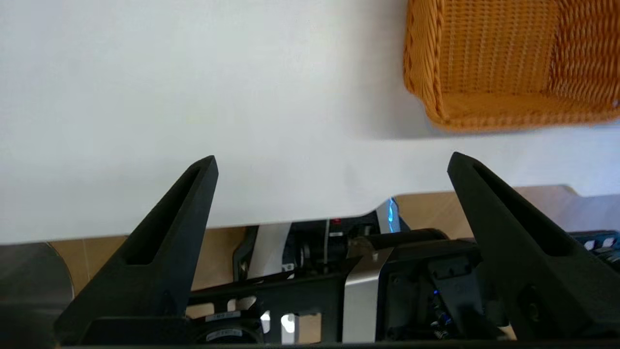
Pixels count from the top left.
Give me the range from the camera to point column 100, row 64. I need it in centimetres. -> 28.0 cm.
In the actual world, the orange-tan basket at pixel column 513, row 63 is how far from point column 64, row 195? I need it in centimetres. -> 54.2 cm.
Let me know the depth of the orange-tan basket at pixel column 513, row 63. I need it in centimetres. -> 41.2 cm.
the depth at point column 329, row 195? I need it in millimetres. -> 377 mm.
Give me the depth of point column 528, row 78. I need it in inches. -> 16.7 in.
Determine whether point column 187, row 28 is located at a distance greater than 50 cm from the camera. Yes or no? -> No.
